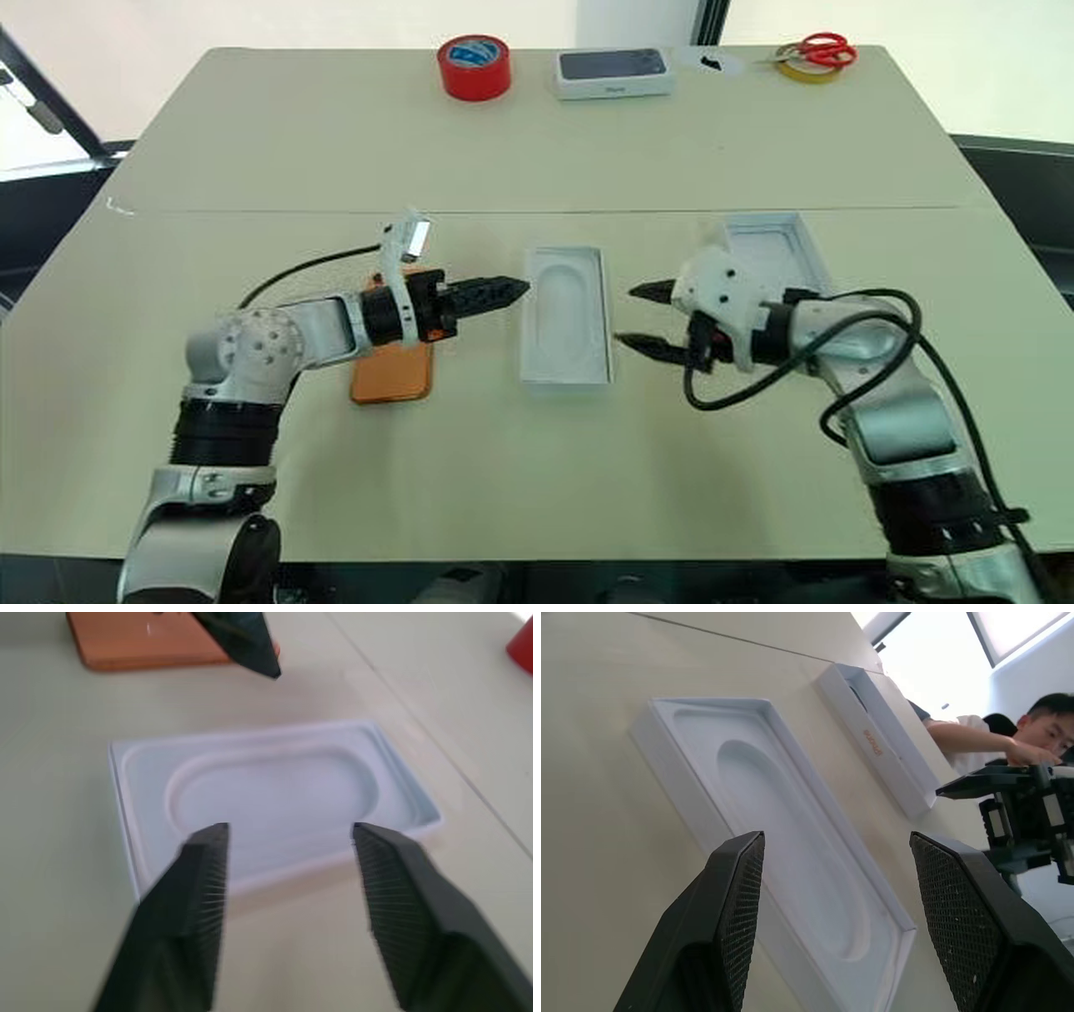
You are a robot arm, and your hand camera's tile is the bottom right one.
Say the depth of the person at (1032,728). Approx. 96 cm.
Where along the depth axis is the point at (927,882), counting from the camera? Approx. 9 cm.
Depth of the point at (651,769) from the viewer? Approx. 15 cm.
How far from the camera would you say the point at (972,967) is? Approx. 7 cm.
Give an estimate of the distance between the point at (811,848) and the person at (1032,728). Approx. 104 cm.
